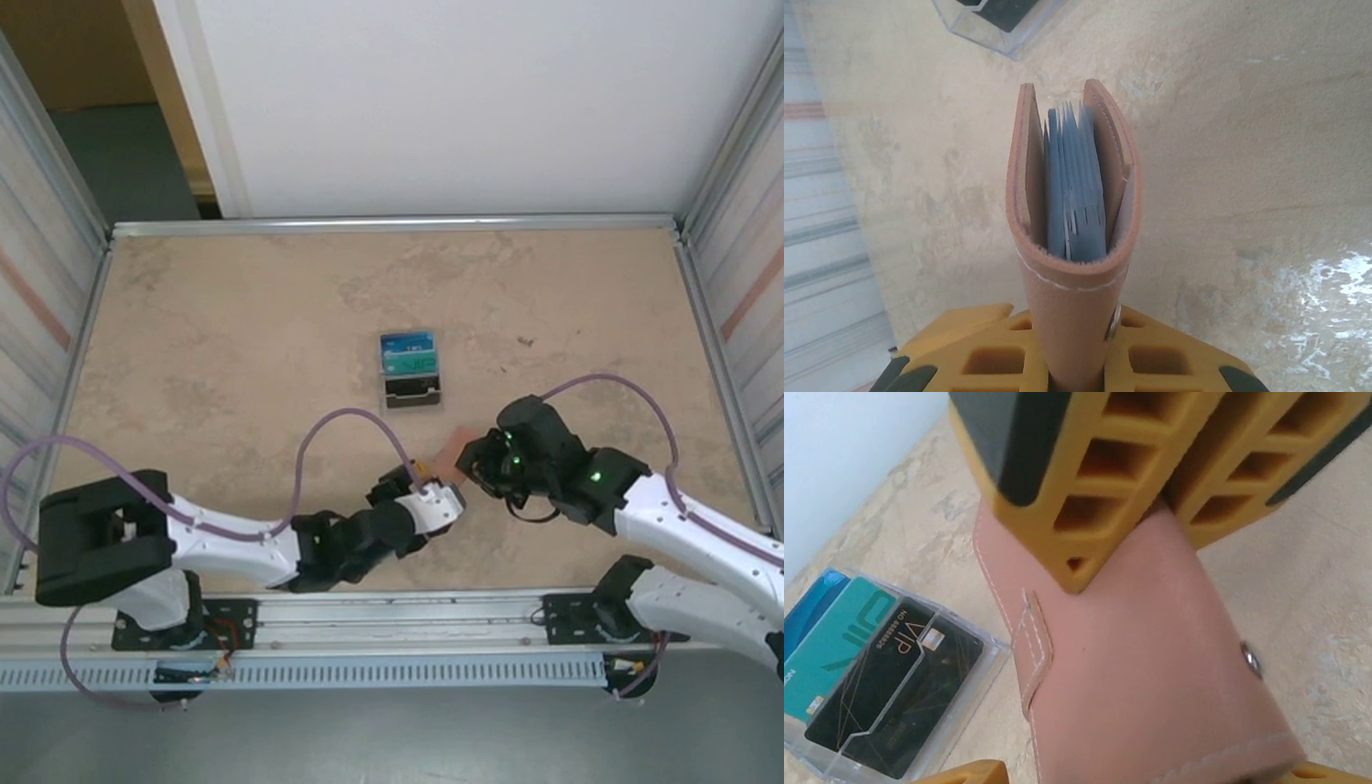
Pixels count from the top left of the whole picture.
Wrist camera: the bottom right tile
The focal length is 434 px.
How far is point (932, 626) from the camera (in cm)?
25.3
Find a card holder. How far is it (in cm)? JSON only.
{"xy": [1137, 718], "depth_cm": 6.5}
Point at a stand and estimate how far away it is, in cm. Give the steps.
Position in the image: (876, 674)
Opposite edges: (814, 769), (918, 596)
Size in pixels = √((918 - 814)² + (769 - 596)²) = 202 px
True size ≈ 10.3 cm
Depth = focal length · true size / size in pixels = 434 · 10.3 / 202 = 22.1 cm
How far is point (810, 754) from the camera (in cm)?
22.4
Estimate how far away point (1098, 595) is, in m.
0.08
